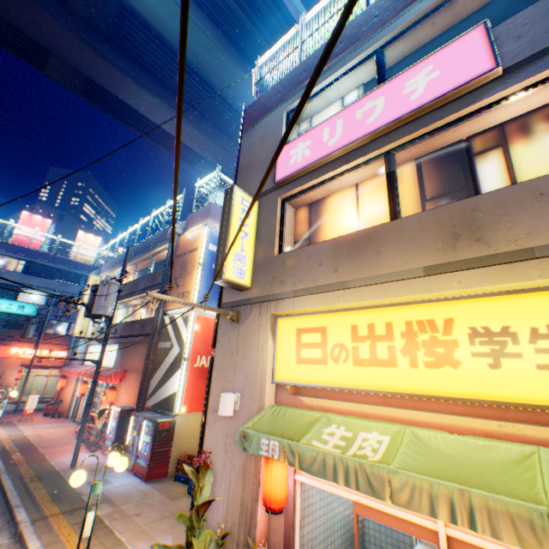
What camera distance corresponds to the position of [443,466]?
3.13 metres

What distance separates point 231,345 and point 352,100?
6.98 metres

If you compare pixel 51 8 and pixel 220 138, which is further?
pixel 220 138

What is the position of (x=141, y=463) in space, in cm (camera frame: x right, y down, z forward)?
(-525, 745, 1081)

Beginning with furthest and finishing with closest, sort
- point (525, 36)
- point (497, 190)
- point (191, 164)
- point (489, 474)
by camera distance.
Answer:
point (191, 164)
point (525, 36)
point (497, 190)
point (489, 474)

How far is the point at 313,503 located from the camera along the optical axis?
5426mm

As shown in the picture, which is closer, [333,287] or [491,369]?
[491,369]

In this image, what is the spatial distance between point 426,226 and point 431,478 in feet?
10.9

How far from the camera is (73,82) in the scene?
22719 millimetres

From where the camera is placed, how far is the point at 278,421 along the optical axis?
16.1 feet

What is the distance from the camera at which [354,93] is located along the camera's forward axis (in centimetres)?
719

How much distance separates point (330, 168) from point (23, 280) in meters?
37.8

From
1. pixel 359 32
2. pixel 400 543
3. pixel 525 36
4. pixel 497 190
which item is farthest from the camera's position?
pixel 359 32

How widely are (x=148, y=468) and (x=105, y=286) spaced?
779 cm

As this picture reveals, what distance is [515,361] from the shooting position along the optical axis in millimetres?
3314

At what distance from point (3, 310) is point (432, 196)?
39359mm

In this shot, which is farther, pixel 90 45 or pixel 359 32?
pixel 90 45

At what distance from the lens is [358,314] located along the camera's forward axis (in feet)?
15.8

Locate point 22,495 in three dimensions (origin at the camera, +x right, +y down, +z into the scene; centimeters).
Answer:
(-800, 702, 872)

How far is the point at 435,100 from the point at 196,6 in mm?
20249

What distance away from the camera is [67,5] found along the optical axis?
17875mm

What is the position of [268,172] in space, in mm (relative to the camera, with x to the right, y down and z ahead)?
(-41, -748, 2020)

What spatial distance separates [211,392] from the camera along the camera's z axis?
6.59 meters
